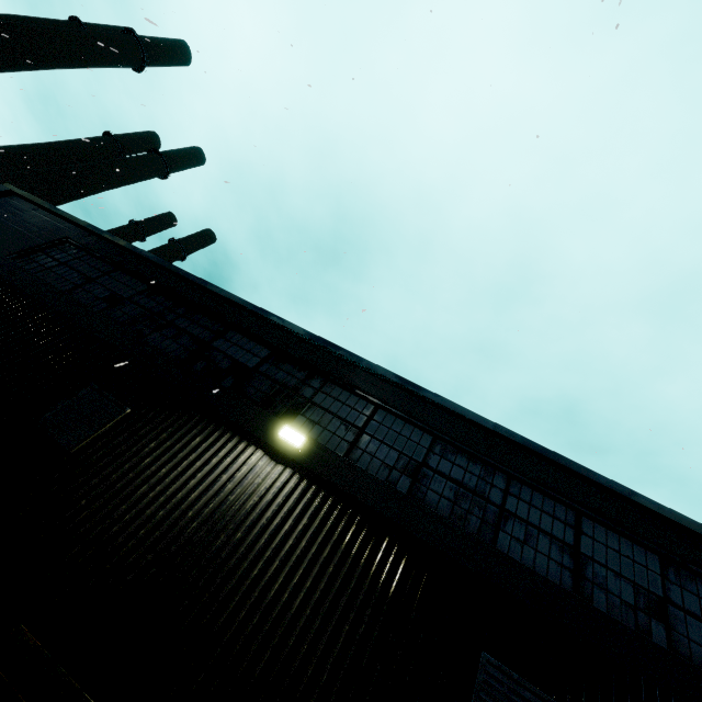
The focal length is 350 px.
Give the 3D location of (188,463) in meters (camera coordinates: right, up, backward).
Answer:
(-2.58, -1.78, -5.56)

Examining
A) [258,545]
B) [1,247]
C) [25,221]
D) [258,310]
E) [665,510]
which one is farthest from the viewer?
[25,221]

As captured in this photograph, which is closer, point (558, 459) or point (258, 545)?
point (258, 545)

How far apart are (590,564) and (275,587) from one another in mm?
4738

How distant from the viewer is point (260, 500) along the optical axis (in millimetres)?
5289

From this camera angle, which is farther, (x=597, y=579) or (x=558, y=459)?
(x=558, y=459)

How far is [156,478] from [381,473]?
3.55 m

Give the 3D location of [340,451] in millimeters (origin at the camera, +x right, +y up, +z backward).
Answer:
(-185, -1785, -6242)

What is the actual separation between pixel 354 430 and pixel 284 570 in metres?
2.58

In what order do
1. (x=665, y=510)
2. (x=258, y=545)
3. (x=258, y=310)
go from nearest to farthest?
(x=258, y=545) < (x=665, y=510) < (x=258, y=310)

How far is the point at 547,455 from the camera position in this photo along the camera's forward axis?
643cm

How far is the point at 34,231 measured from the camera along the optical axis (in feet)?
32.2

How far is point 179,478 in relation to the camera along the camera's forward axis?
17.6 ft

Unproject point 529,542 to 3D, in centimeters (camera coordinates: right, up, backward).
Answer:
(280, -301, -551)

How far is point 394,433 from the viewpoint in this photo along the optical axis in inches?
262

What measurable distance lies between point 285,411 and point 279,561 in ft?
8.50

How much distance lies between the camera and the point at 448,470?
6.25 meters

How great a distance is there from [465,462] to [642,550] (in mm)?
2953

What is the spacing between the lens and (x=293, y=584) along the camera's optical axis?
4.57 meters

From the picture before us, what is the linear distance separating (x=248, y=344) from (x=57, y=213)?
8030 mm

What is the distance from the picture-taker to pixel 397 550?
198 inches

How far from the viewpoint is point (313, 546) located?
4.93 metres
